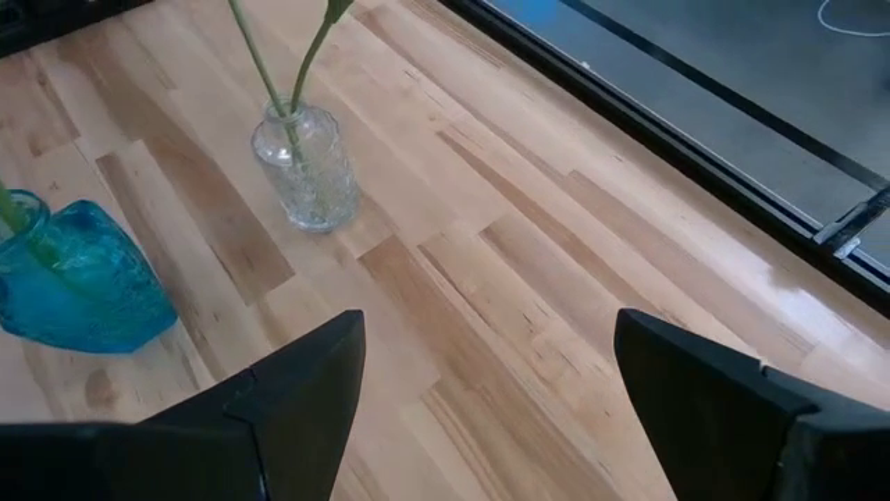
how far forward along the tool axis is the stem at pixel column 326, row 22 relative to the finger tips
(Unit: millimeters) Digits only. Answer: 176
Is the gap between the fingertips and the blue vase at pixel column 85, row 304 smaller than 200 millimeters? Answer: no
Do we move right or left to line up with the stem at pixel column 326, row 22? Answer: left
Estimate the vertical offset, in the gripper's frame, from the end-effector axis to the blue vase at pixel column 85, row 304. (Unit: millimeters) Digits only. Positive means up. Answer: -66
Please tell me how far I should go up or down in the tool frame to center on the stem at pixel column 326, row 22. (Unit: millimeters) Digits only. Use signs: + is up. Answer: 86
